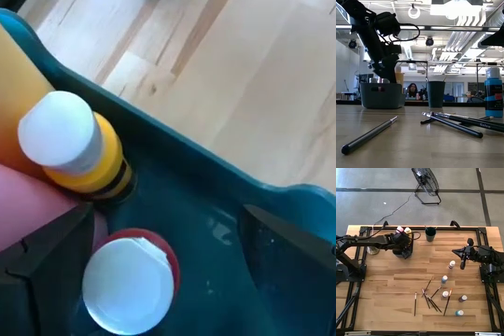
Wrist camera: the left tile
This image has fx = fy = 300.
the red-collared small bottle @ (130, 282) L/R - left
